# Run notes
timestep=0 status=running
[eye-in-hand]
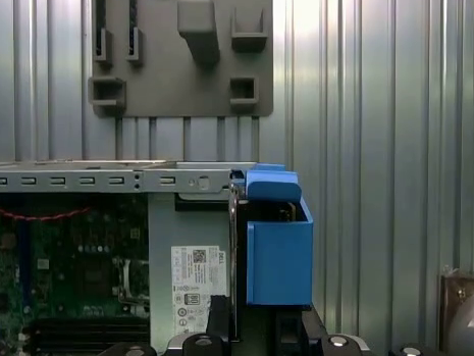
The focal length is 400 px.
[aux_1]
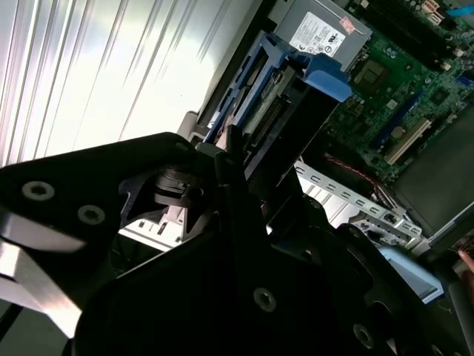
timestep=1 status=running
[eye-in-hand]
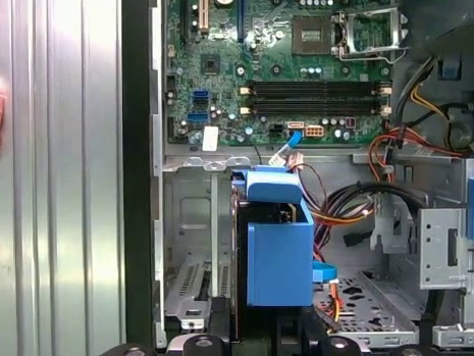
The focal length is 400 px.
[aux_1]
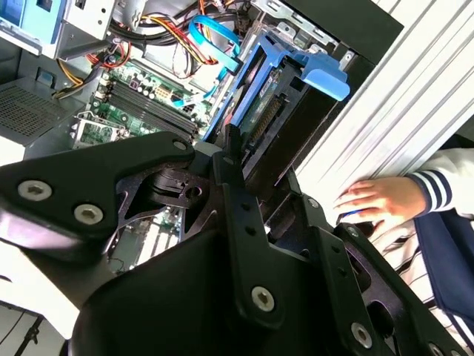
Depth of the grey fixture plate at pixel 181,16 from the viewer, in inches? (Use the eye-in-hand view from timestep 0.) It's about 12.5 inches away.
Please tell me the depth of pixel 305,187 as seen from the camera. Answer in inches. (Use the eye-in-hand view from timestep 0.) Roughly 18.6 inches from the viewpoint.
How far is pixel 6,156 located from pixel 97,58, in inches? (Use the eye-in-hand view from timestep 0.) My estimate is 6.4 inches.
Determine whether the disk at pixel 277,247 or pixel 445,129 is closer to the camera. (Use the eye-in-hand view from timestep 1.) The disk at pixel 277,247 is nearer the lens.
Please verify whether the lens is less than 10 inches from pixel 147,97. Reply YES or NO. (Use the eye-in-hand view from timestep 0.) NO.
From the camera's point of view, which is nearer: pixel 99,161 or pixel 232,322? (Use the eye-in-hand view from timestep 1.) Pixel 232,322, by the look of it.
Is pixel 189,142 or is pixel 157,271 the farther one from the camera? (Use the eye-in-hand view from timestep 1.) Pixel 189,142 is the more distant one.
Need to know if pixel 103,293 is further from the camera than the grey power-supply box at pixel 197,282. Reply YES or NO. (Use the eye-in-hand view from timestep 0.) YES.
